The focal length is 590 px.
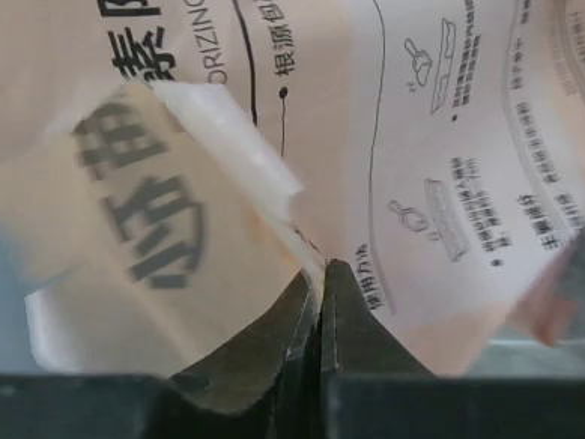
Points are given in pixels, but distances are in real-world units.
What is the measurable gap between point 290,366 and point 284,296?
0.111ft

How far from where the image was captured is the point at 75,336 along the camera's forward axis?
0.392 feet

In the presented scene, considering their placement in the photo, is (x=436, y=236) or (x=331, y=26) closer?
(x=331, y=26)

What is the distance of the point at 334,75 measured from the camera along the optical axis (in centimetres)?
13.5

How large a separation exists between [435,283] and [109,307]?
0.265 ft

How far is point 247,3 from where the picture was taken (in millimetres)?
124

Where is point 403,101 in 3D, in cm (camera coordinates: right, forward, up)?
(2.8, 14.7, 3.0)

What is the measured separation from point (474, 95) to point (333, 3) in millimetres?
50

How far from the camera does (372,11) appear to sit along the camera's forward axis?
0.136 meters

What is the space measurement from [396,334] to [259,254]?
46mm

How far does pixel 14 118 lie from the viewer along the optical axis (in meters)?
0.110

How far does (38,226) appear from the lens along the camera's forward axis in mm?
116

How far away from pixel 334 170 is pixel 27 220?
66mm

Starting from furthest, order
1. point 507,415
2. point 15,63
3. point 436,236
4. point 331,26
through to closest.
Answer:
point 436,236
point 331,26
point 15,63
point 507,415

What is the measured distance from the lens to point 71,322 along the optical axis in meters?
0.119

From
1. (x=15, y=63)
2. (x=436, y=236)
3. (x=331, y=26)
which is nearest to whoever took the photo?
(x=15, y=63)

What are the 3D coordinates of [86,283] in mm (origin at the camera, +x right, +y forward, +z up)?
(-40, 119, -12)

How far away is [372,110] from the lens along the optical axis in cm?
14.3

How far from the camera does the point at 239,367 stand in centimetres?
8.3

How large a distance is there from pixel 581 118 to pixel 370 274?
0.081m

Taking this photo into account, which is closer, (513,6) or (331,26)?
(331,26)

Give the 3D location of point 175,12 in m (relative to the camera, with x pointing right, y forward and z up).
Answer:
(-0.023, 0.119, 0.041)
